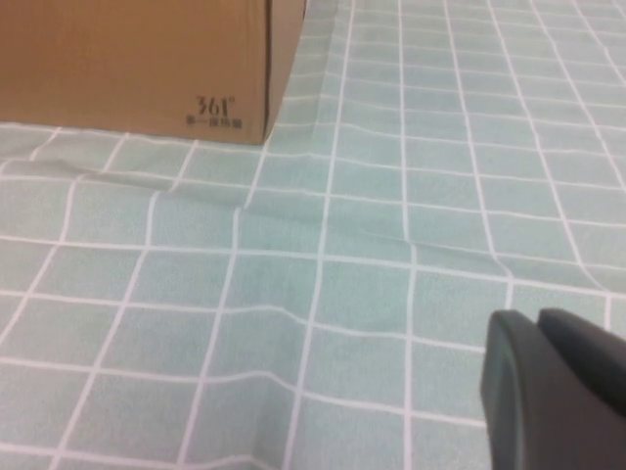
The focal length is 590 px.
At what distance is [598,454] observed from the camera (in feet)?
0.224

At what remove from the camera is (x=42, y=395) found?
9.88 inches

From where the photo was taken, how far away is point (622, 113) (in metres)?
0.466

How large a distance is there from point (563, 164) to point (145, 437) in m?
0.320

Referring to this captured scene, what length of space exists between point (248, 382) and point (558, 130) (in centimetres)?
31.2

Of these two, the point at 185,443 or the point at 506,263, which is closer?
the point at 185,443

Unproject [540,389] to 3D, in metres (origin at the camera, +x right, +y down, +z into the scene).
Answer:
(0.033, 0.020, 0.086)

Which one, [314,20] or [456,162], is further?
[314,20]

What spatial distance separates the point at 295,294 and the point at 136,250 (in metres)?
0.089

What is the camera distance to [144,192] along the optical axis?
341 millimetres

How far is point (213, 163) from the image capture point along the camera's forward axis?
0.387 meters

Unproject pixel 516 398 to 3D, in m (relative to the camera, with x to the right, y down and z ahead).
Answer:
(0.029, 0.021, 0.083)

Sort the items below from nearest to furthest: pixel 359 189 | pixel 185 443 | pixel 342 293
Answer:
pixel 185 443, pixel 342 293, pixel 359 189

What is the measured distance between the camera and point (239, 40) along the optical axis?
1.156ft

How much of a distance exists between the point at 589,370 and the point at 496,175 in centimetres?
31.8

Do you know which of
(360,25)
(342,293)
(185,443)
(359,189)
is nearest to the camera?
(185,443)

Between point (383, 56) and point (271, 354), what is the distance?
1.126ft

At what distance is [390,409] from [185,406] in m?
0.087

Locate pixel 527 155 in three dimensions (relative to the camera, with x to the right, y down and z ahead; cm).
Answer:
(15.0, -6.4, 41.3)

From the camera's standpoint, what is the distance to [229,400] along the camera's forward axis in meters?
0.253

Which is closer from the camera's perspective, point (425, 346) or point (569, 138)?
point (425, 346)

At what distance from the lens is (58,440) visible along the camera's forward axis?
0.236 meters

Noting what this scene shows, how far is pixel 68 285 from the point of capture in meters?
0.298
